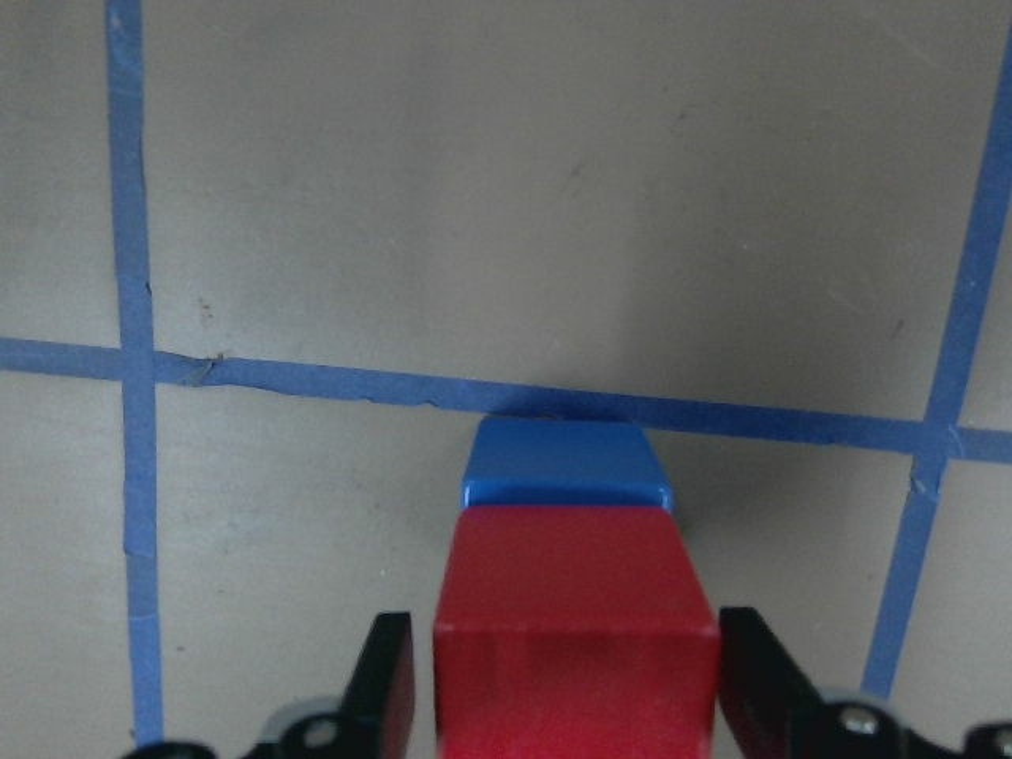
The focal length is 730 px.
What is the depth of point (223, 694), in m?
0.242
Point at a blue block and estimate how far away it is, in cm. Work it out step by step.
Pixel: (528, 462)
Edges: (469, 463), (660, 465)
Apparent span = sqrt((660 - 469)^2 + (465 - 463)^2) = 191 px
Actual span ≈ 4.8 cm
Depth = focal length * actual span / apparent span = 730 * 4.8 / 191 = 18.3 cm
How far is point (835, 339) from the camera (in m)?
0.208
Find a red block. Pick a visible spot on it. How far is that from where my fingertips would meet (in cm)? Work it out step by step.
Where the fingertips would meet: at (564, 649), depth ≈ 16.0 cm
Red block: at (577, 636), depth ≈ 12.6 cm
Ahead = object depth - fingertip depth = 12.6 - 16.0 = -3.4 cm
Right of the fingertips ≈ 0.0 cm
Down from the fingertips ≈ -1.5 cm
Distance = sqrt(ahead^2 + right^2 + down^2) = sqrt((-3.4)^2 + 0.0^2 + (-1.5)^2) = 3.7 cm
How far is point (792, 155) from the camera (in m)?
0.197
